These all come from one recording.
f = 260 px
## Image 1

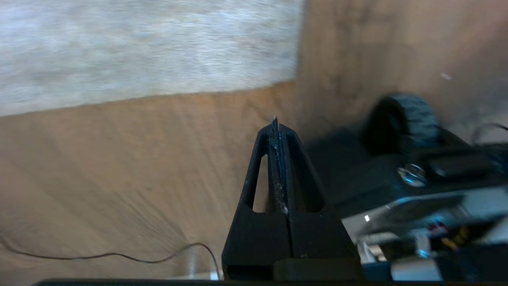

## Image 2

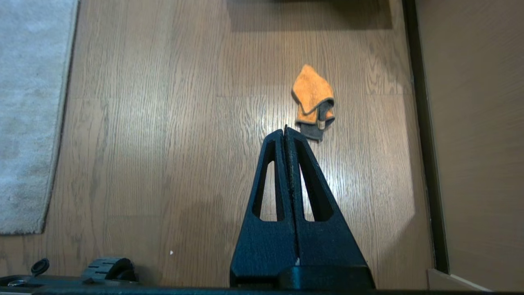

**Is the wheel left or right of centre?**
left

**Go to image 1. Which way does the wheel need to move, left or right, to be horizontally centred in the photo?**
left

